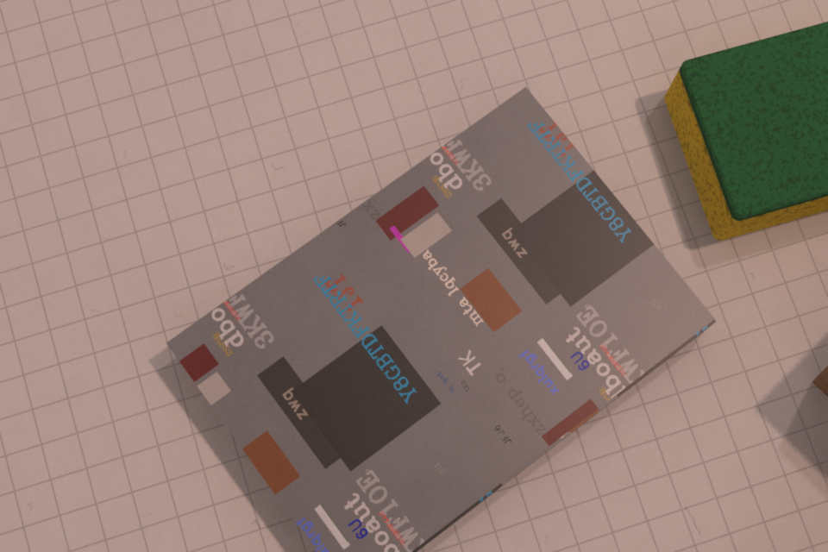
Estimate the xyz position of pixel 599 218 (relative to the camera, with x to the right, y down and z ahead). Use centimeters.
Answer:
(7.4, -2.3, 52.8)

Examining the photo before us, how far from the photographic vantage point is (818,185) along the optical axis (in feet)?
1.698

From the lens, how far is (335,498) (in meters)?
0.501

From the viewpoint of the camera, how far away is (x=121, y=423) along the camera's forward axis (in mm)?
530

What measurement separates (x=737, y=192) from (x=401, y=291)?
13.8 centimetres

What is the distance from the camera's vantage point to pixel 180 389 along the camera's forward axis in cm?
53.4

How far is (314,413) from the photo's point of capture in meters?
0.508

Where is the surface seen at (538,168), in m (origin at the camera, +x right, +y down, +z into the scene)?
(0.051, -0.044, 0.532)

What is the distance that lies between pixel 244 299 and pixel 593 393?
14.2 centimetres

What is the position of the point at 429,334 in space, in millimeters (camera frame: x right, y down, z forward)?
(6, 23, 516)

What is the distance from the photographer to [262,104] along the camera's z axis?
56.2 cm

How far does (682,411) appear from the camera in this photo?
53.4 cm

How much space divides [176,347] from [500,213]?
13.9cm

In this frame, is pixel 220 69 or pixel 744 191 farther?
pixel 220 69

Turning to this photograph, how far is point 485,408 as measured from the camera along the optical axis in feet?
1.672

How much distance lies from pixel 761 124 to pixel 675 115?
0.042 metres

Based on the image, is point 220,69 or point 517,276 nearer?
point 517,276

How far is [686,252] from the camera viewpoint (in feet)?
1.803

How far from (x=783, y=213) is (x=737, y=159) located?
31 millimetres

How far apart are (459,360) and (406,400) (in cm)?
2.6

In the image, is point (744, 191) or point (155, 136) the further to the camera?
point (155, 136)
